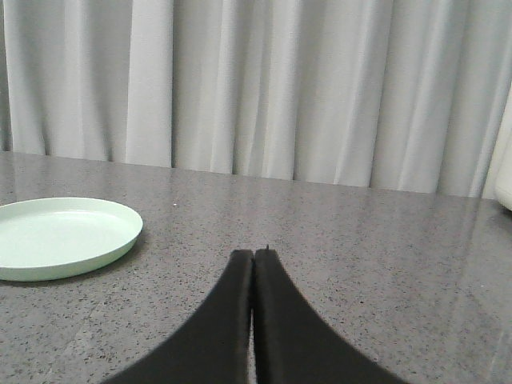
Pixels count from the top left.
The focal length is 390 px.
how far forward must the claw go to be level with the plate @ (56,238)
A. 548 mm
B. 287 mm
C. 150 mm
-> B.
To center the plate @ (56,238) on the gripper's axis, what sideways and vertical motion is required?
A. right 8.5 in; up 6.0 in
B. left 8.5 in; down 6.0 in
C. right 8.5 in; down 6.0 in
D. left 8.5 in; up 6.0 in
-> B.
